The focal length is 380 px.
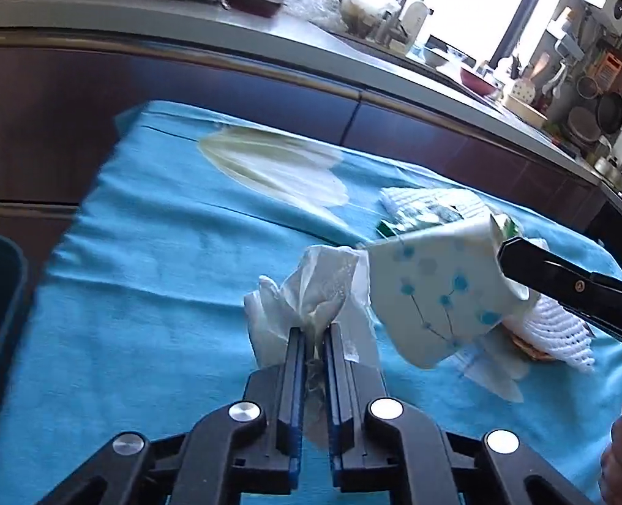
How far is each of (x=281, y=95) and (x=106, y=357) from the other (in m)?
0.55

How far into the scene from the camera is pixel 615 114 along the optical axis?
1522mm

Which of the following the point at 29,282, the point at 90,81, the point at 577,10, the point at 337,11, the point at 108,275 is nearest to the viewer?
the point at 108,275

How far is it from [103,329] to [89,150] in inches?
19.82

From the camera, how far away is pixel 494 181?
3.311 ft

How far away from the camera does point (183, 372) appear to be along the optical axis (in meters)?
0.18

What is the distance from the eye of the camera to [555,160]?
1.07m

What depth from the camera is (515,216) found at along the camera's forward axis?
516 millimetres

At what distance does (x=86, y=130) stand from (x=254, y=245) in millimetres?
454

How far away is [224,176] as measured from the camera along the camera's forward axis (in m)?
0.32

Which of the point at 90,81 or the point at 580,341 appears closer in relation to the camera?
the point at 580,341

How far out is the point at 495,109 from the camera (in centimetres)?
109.7

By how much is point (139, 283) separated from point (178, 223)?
0.213 ft

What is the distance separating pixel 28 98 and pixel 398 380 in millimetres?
627

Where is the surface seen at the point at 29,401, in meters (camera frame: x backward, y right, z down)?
(-0.127, -0.129, 0.070)

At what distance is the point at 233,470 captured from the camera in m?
0.07

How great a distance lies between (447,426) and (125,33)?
609 millimetres

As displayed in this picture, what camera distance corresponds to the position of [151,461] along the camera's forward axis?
0.215 feet

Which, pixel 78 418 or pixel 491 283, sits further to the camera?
pixel 491 283

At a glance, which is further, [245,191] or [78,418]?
[245,191]

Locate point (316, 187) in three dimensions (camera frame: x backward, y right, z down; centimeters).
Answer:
(-37.0, 0.6, -6.5)

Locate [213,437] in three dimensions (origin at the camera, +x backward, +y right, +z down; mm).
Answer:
(-69, -20, 38)

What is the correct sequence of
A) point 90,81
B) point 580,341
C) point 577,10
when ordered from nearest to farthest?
point 580,341
point 90,81
point 577,10
